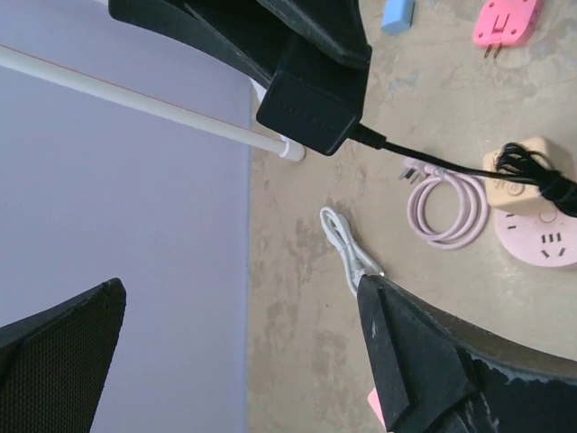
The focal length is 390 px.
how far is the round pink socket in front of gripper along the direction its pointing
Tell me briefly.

14.8 cm.

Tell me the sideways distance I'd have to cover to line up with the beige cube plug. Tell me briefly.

Approximately 22.7 cm to the right.

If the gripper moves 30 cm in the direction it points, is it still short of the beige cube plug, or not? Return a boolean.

false

